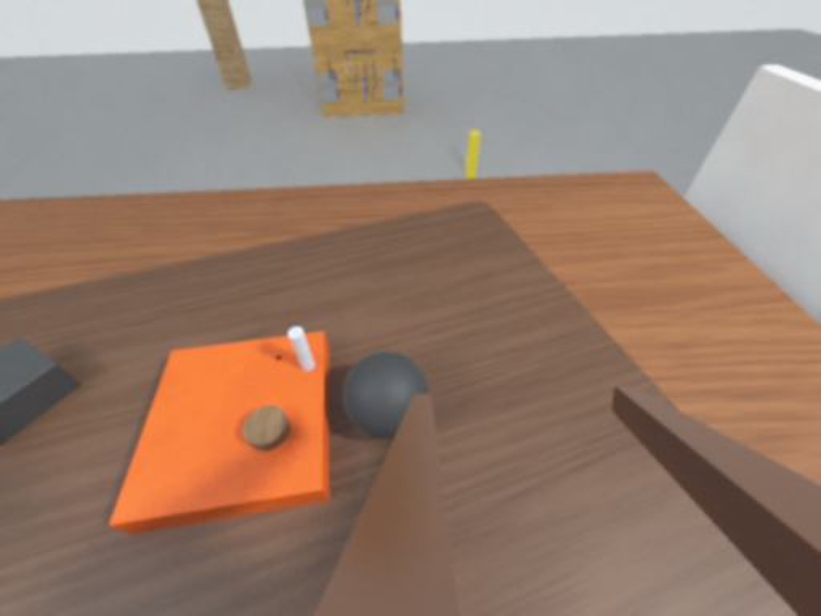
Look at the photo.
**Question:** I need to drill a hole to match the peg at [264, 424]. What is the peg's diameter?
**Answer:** About 2.4 cm

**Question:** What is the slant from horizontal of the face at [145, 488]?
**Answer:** About 0°

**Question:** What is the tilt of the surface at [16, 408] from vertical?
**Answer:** About 0°

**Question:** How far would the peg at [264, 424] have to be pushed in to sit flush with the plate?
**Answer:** About 0.9 cm

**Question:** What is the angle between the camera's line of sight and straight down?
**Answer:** About 43°

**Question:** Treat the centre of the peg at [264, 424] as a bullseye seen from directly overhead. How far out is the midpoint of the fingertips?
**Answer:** About 13.0 cm

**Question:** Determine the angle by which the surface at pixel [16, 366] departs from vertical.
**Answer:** About 90°

